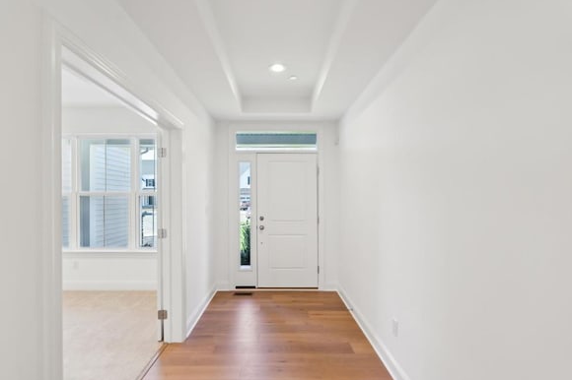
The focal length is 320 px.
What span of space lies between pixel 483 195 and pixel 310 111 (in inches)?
119

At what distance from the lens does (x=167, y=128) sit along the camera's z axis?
9.50ft

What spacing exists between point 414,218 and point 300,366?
147 cm

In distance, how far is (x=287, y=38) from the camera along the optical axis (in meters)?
2.56

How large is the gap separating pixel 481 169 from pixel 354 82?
6.09 feet

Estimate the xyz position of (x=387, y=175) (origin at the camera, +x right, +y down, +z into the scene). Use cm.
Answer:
(81, -11, 261)

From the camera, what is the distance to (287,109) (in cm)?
418

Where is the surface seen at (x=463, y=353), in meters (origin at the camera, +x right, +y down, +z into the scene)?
(0.83, 0.77, 1.54)

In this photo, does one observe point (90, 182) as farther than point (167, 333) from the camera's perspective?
Yes

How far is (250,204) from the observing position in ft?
15.6

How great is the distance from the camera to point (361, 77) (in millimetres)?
2872

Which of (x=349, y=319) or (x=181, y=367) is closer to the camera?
(x=181, y=367)

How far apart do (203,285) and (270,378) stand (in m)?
1.71

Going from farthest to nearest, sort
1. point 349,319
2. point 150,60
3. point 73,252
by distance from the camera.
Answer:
point 73,252
point 349,319
point 150,60

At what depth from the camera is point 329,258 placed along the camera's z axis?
184 inches

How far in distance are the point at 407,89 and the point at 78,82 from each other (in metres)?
3.55

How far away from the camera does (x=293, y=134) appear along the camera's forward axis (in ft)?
15.6

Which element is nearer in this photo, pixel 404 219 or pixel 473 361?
pixel 473 361

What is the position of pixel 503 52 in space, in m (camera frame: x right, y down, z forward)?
(0.85, -0.54, 1.29)

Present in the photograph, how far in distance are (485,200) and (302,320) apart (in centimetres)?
259

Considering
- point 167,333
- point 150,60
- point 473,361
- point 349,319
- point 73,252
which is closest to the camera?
point 473,361

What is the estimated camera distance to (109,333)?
309 centimetres

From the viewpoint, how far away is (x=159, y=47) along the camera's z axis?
2220mm
